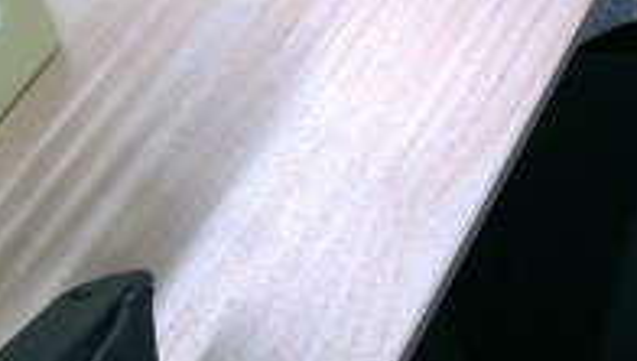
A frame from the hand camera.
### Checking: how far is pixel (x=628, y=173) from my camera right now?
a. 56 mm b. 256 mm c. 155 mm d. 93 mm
b

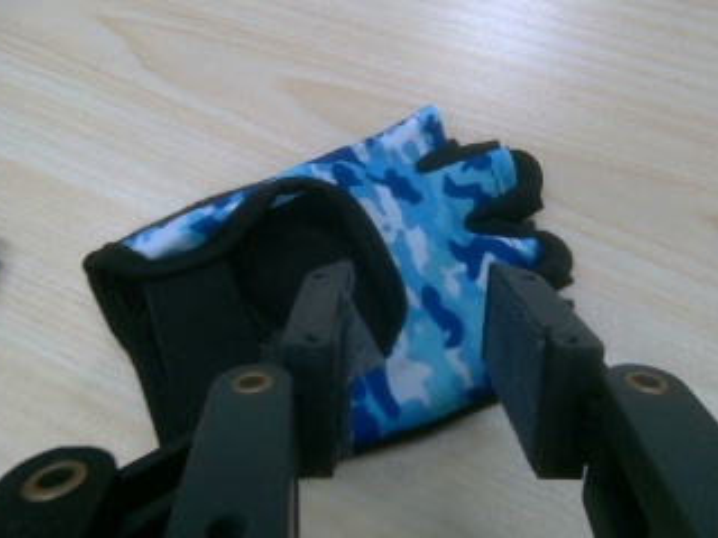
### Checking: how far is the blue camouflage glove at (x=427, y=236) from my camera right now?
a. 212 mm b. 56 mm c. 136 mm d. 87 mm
c

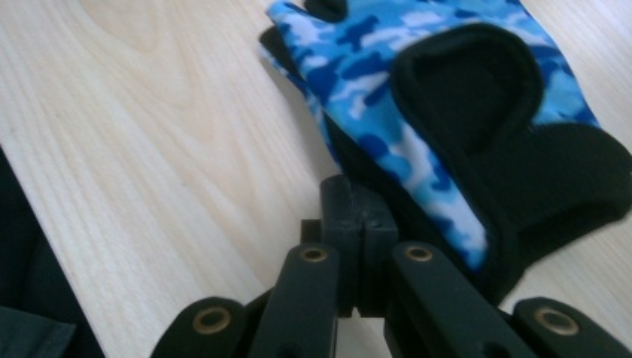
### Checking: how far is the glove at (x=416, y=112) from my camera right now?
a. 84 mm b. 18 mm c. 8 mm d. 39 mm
a

